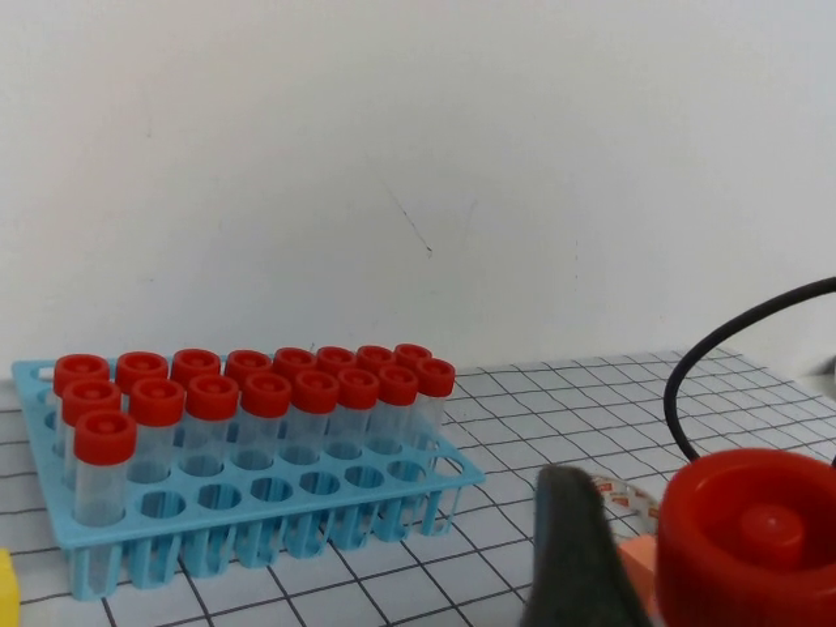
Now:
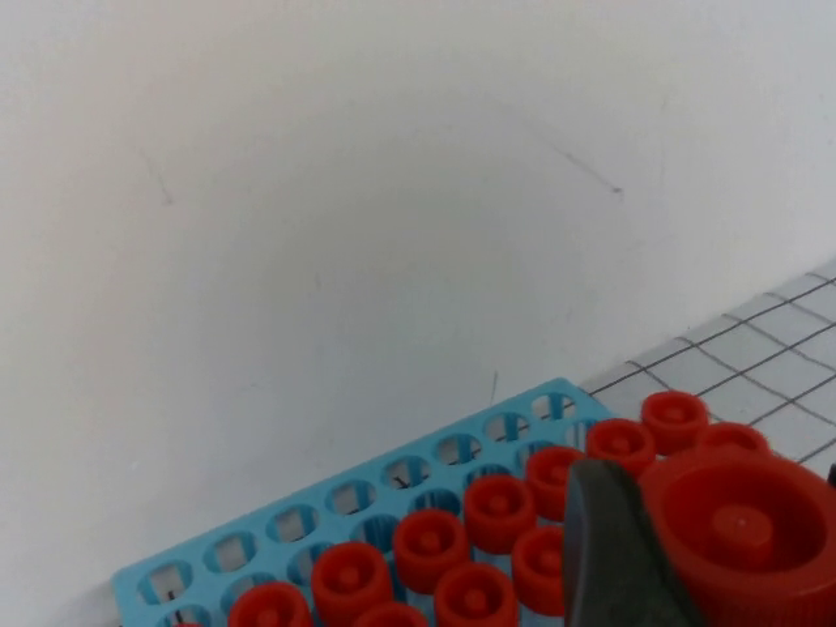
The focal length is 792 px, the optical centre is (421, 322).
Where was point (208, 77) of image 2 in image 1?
[194, 69]
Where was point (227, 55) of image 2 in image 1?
[210, 61]
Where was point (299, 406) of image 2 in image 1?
[171, 304]
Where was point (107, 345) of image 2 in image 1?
[66, 207]
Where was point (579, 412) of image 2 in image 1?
hidden
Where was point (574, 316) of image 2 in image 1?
[374, 320]
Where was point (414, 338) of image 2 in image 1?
[263, 289]
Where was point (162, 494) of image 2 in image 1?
[57, 327]
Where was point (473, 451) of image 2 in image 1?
hidden
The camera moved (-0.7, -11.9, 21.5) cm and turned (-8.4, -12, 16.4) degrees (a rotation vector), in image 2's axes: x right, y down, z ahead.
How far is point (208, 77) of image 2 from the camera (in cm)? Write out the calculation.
Same point in image 1: (194, 69)
Lens distortion: small
Corrected for the turn = (194, 69) rotated by (8.4, 12, -16.4) degrees = (278, 4)
Parallax in y = 4 - 77 = -73 px
Pixels from centre = 4 - 322 = -318 px
Depth = (focal length · move down - pixels from centre · move ahead) / parallax = (792 · (-11.9) - (-318) · 21.5) / (-73) = (-9424.8 - (-6837)) / (-73) = -2587.8 / (-73) = 35.4 cm
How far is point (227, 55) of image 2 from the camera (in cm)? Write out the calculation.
Same point in image 1: (210, 61)
Lens distortion: small
Corrected for the turn = (210, 61) rotated by (8.4, 12, -16.4) degrees = (290, -10)
Parallax in y = -10 - 55 = -65 px
Pixels from centre = -10 - 322 = -332 px
Depth = (focal length · move down - pixels from centre · move ahead) / parallax = (792 · (-11.9) - (-332) · 21.5) / (-65) = (-9424.8 - (-7138)) / (-65) = -2286.8 / (-65) = 35.2 cm
